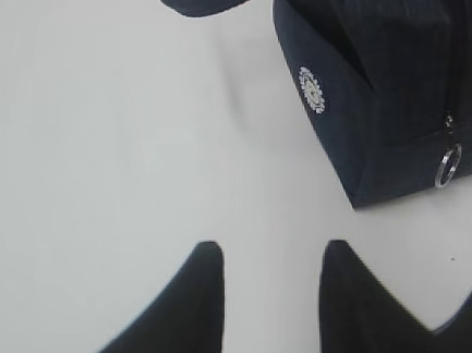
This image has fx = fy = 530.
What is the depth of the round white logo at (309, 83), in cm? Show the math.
Physical span: about 3.4 cm
Endpoints: (303, 68), (320, 112)
Apparent span = sqrt((320 - 303)^2 + (112 - 68)^2) = 47 px
Distance from the camera = focal length * physical span / apparent span = 530 * 3.4 / 47 = 38.3 cm
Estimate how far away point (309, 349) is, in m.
0.338
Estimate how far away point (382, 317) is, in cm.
8.6
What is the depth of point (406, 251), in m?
0.363
